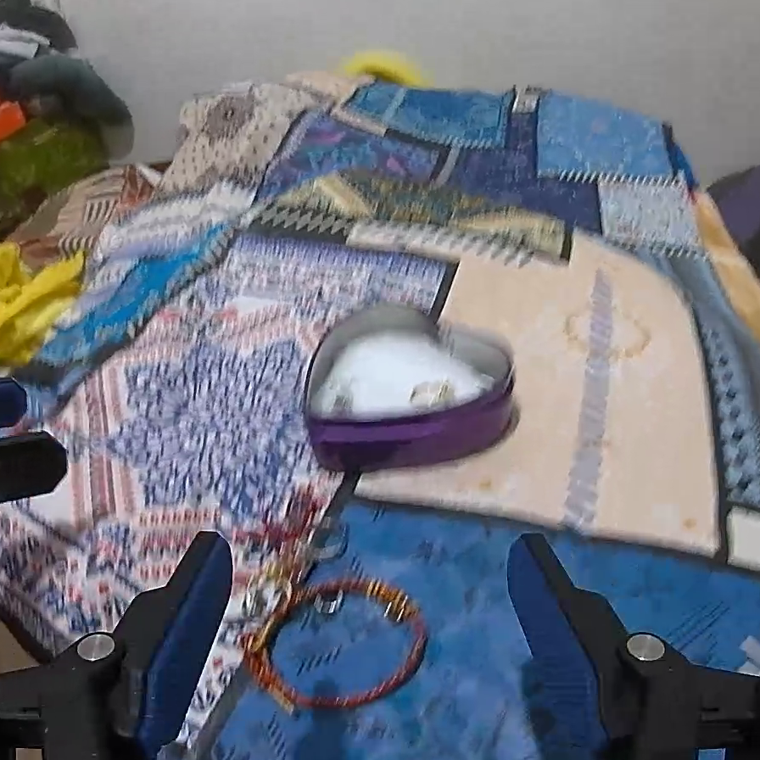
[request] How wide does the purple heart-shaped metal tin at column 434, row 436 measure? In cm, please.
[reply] Best guess: 9.5 centimeters.
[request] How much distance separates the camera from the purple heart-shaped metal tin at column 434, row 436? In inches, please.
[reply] Roughly 8.9 inches.
